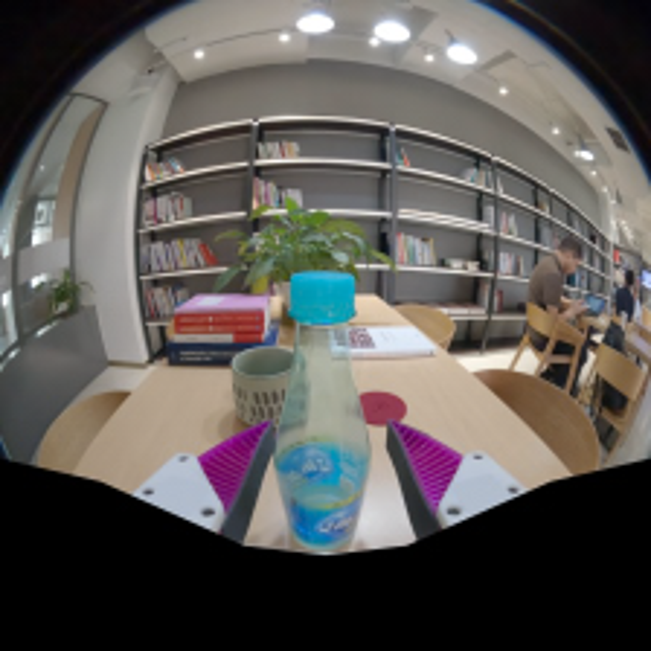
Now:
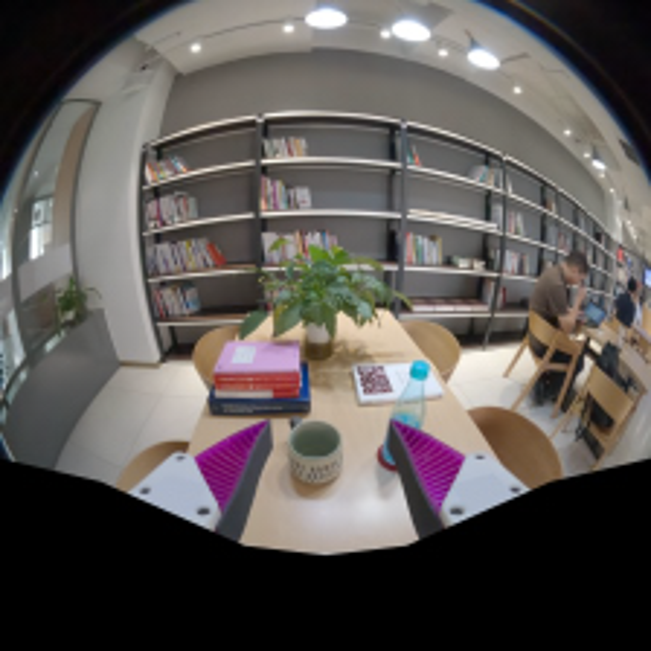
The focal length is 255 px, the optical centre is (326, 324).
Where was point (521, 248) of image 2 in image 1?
[515, 250]
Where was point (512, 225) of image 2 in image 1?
[506, 225]
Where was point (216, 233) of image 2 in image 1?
[209, 233]
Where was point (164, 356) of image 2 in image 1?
[152, 357]
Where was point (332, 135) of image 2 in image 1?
[324, 140]
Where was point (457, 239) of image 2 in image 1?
[450, 242]
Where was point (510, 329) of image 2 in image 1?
[508, 335]
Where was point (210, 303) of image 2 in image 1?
hidden
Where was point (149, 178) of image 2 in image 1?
[148, 178]
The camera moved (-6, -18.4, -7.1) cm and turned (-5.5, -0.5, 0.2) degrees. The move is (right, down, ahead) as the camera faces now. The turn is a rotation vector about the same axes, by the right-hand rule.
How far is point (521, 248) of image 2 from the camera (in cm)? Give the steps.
Same point in image 1: (515, 250)
Lens distortion: too large to triangulate
Depth by eye ≈ 218.9 cm
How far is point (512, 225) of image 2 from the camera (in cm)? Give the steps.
Same point in image 1: (506, 225)
Lens distortion: too large to triangulate
Depth by eye ≈ 192.1 cm
